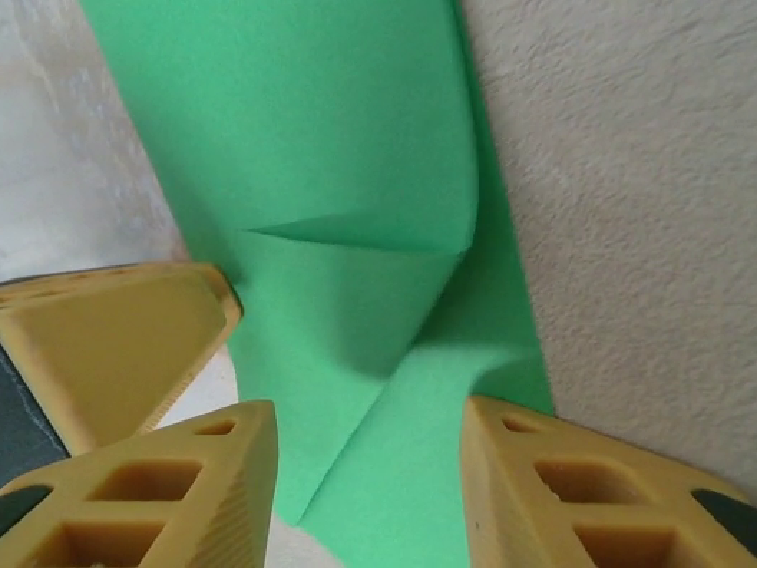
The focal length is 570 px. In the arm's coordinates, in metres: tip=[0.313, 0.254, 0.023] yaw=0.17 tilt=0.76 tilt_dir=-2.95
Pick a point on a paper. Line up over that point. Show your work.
Paper: at (273, 16)
Spot straight below the gripper: (415, 387)
Offset right in the picture ~ -0.030 m
Offset up in the picture ~ 0.061 m
Picture right, in the arm's axes = (cos(yaw), sin(yaw)) = (cos(0.17), sin(0.17)) = (0.986, 0.169)
Picture up, in the arm's axes = (-sin(yaw), cos(yaw)) = (-0.169, 0.986)
Move = offset right * picture right + offset up * picture up = -0.030 * (0.986, 0.169) + 0.061 * (-0.169, 0.986) = (-0.040, 0.055) m
Goal = tip + move = (0.313, 0.254) + (-0.040, 0.055) = (0.273, 0.309) m
Distance to move = sqrt((-0.040)**2 + 0.055**2) = 0.068 m
Lined up before moving (within 0.02 m)? 0.068 >= 0.02, so no
